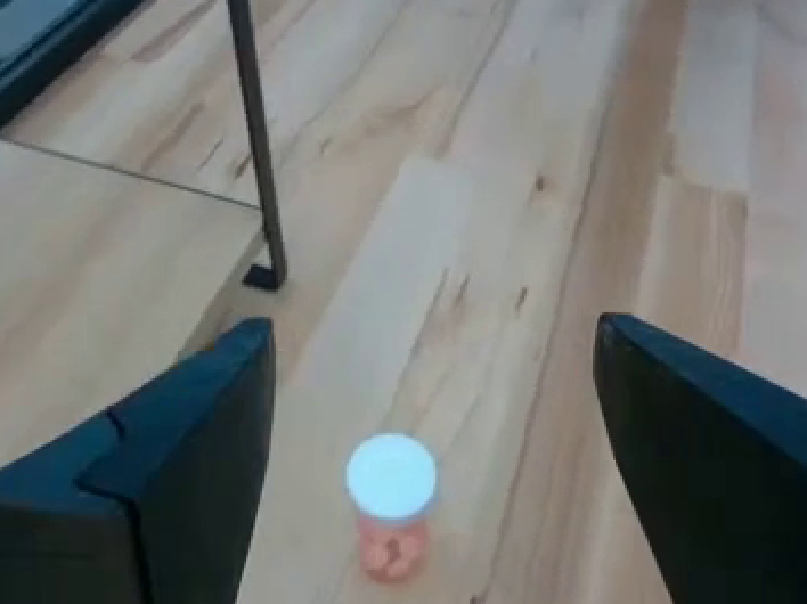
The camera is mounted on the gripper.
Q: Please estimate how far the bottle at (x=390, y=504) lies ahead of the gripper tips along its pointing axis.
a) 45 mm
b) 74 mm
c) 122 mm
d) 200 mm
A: b) 74 mm
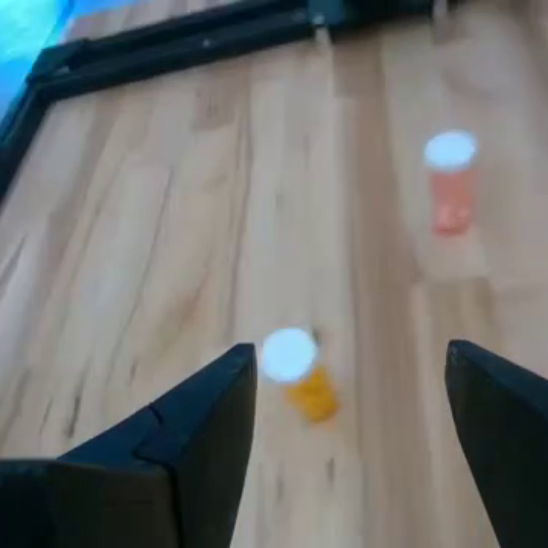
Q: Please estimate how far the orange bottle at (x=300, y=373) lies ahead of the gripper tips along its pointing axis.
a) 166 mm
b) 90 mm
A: b) 90 mm
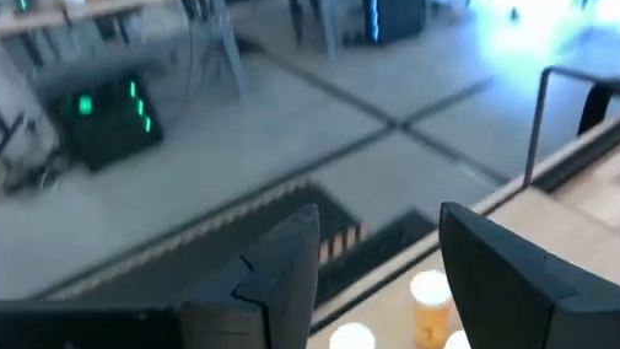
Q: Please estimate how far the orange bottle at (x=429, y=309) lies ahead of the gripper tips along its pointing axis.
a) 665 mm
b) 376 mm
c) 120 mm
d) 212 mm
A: c) 120 mm
